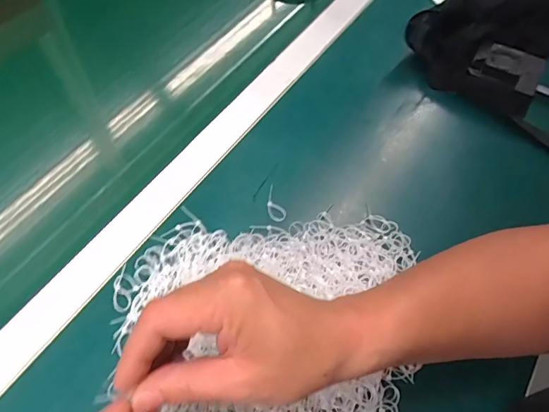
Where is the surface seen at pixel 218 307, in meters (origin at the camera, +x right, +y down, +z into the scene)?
(-0.028, 0.051, 0.219)

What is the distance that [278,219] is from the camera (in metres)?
0.42

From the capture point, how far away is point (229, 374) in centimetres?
22.8

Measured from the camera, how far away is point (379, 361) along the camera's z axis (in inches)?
10.02

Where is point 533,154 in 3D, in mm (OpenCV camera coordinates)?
(275, -54, 465)

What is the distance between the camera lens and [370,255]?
1.283 feet

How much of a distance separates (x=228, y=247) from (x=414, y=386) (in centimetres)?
18.9

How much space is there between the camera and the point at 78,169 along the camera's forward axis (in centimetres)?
45.3

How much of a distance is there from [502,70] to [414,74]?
0.09m

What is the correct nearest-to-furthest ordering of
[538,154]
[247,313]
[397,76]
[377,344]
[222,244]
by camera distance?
[247,313]
[377,344]
[222,244]
[538,154]
[397,76]

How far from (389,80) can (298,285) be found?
0.995ft

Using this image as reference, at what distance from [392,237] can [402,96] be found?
0.743 feet

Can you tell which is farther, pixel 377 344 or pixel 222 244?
pixel 222 244

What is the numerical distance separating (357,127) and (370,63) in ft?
0.29

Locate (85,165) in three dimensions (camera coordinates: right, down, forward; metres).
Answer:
(-0.196, -0.042, 0.454)

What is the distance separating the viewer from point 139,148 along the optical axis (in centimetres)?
46.3

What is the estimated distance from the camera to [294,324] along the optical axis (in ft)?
0.75

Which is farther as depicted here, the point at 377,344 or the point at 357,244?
the point at 357,244

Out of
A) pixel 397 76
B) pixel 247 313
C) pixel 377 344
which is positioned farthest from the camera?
pixel 397 76

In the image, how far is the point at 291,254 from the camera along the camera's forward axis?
38.5 centimetres

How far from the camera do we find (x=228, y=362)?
231 millimetres

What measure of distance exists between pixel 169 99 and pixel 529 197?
16.70 inches

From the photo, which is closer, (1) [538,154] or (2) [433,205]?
(1) [538,154]
